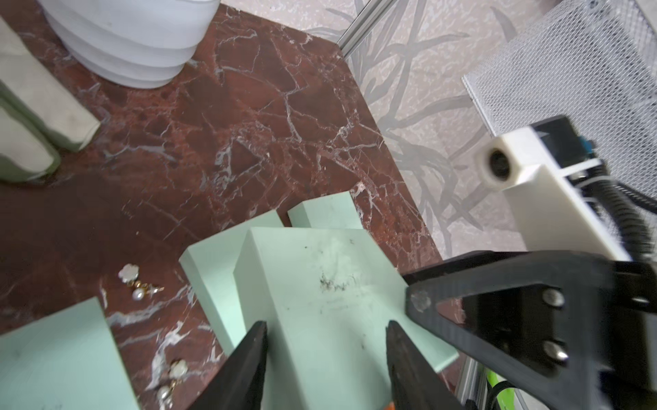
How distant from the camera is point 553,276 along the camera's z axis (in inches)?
4.31

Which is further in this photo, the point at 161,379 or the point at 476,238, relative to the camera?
the point at 476,238

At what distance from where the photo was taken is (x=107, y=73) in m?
0.208

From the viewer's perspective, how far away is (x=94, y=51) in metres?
0.188

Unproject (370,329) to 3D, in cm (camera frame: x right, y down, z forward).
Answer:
(2.1, 5.6, 11.1)

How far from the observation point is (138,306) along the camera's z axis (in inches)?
7.00

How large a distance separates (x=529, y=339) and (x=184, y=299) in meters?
0.242

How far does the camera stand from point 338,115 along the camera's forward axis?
18.48 inches

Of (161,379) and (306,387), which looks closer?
(306,387)

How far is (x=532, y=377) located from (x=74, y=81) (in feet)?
1.209

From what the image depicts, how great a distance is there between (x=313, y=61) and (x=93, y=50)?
1.208 ft

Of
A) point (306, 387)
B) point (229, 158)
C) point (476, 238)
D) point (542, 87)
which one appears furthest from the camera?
point (476, 238)

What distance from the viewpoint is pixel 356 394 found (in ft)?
0.285

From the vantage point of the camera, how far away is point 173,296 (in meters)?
0.195

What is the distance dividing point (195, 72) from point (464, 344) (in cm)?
35.9

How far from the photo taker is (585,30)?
369 mm

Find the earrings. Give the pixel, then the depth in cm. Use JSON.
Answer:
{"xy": [136, 286], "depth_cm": 18.1}

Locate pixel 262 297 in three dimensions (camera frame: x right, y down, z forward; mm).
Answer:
(-30, 40, 107)
